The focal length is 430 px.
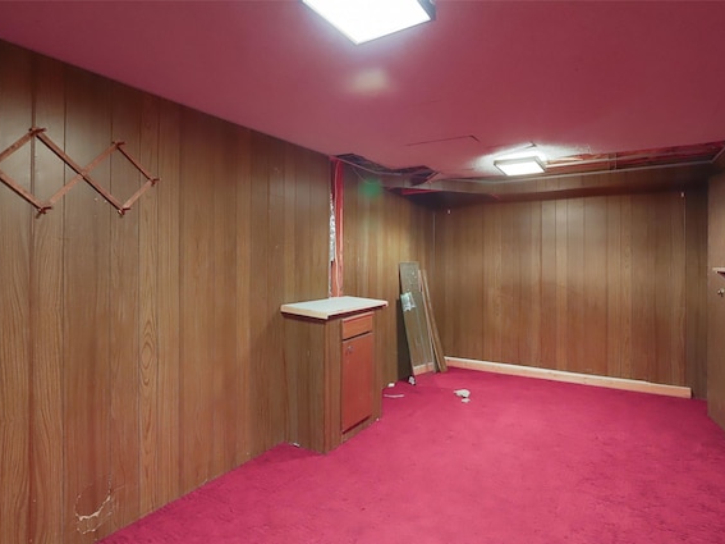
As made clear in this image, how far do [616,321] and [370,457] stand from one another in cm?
301

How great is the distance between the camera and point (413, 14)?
4.69ft

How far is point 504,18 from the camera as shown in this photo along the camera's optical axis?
1470mm

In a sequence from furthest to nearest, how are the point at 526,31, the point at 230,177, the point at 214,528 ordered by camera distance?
the point at 230,177
the point at 214,528
the point at 526,31

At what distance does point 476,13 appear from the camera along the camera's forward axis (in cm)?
144

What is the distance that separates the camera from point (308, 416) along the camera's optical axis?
3007mm

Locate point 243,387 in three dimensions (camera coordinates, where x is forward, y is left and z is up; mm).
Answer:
(2822, 764, -743)

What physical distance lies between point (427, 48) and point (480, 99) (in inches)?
24.8

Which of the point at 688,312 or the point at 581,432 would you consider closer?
the point at 581,432

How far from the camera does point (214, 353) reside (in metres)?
2.63

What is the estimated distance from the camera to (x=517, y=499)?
92.1 inches

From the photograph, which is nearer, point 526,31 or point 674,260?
point 526,31

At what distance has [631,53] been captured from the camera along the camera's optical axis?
5.50ft

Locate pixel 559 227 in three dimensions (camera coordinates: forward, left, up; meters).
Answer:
(4.58, -2.12, 0.48)

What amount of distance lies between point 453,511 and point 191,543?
1290mm

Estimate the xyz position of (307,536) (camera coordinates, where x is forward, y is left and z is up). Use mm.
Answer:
(2074, 260, -1263)

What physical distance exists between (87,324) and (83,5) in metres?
1.30

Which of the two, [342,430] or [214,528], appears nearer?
[214,528]

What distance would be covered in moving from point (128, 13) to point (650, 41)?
6.19 feet

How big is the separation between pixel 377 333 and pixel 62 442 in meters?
2.15

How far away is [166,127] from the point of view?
2.34 meters

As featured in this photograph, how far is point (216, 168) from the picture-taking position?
261 centimetres

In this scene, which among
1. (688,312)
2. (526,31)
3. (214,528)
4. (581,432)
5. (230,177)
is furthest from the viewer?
(688,312)
